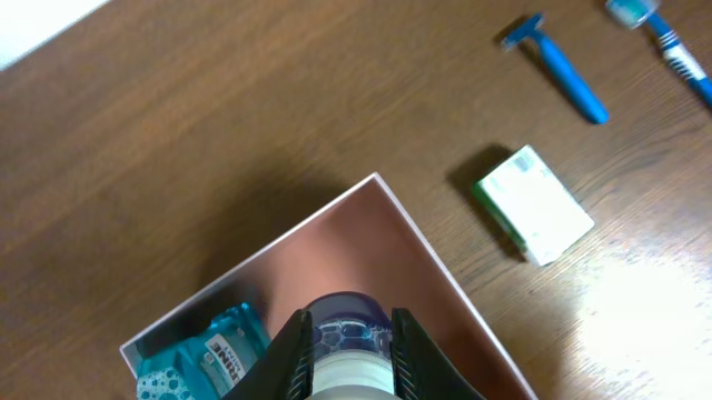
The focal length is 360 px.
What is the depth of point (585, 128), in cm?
32.4
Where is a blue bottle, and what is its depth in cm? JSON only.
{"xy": [198, 368], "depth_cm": 18.8}
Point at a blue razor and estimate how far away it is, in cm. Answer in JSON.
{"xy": [582, 96], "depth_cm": 31.5}
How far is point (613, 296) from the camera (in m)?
0.311
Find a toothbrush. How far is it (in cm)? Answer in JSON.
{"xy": [675, 55], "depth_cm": 31.9}
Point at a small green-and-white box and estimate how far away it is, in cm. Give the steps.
Location: (535, 209)
Endpoints: (499, 166), (567, 248)
Apparent size = sqrt((567 - 499)^2 + (248 - 166)^2) = 107 px
Real size ≈ 8.5 cm
Distance from the camera = focal length * real size / apparent size = 360 * 8.5 / 107 = 28.6 cm
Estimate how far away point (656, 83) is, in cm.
32.8
